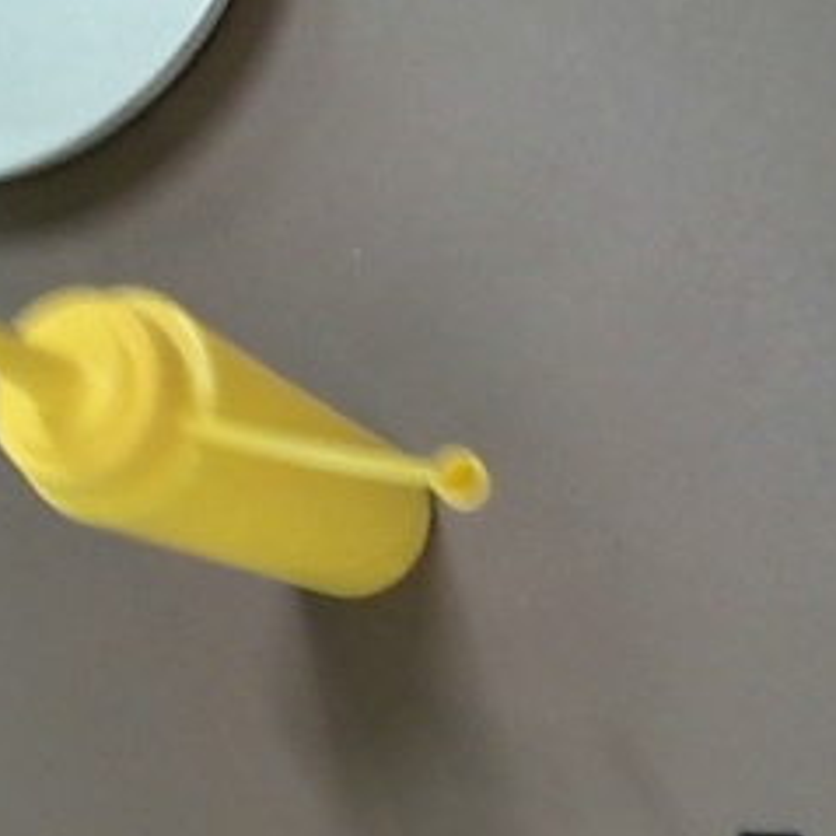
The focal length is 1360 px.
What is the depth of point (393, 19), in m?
0.446
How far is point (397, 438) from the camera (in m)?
0.400
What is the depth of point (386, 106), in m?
0.436
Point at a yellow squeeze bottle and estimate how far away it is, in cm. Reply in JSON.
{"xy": [138, 421], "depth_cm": 26.5}
